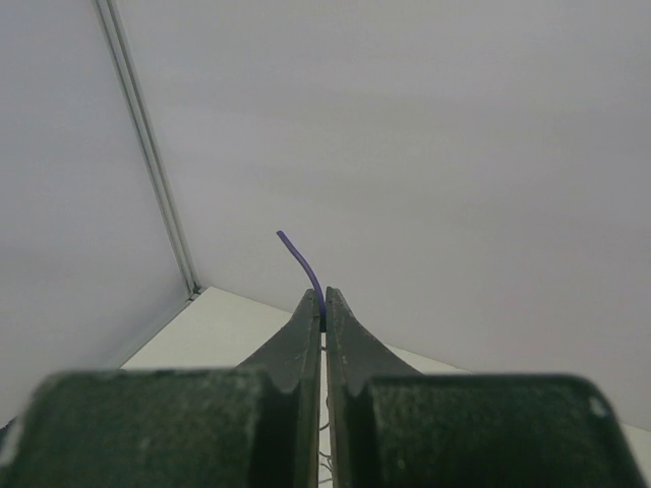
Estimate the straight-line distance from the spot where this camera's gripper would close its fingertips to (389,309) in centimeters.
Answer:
73.7

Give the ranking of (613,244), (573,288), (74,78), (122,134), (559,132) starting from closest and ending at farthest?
(559,132)
(613,244)
(573,288)
(74,78)
(122,134)

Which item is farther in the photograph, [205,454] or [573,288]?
[573,288]

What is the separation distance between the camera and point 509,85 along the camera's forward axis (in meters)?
0.534

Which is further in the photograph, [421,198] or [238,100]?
[238,100]

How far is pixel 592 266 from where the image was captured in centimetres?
61.6

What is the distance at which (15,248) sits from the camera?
718mm

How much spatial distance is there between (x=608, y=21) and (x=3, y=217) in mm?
946

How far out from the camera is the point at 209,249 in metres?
1.044

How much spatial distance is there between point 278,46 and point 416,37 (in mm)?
231

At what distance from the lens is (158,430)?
3.1 cm

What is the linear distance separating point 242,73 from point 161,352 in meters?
0.658

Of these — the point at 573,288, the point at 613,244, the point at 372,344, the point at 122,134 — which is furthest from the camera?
the point at 122,134

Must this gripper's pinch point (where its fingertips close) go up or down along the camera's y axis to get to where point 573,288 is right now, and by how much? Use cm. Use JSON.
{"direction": "down", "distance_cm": 4.6}

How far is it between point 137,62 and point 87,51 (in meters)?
0.090

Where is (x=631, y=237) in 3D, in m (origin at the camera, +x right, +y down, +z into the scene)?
(0.440, -0.018, 0.568)

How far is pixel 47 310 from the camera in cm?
80.0

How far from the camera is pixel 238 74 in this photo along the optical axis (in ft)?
2.342

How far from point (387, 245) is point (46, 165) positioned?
2.154ft

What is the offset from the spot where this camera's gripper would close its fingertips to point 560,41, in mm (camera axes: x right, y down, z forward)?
(291, -275, 336)

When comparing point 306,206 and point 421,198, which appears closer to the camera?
point 421,198

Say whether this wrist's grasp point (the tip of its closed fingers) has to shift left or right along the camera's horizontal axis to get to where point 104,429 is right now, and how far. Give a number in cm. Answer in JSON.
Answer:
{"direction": "left", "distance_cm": 1.6}

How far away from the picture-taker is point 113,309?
944mm

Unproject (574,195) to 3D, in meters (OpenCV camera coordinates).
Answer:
(0.360, -0.078, 0.572)

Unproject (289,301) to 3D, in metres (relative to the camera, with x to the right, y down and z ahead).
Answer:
(-0.095, 0.132, 1.007)

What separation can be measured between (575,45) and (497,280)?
1.242 feet

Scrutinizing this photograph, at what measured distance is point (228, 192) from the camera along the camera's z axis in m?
0.891
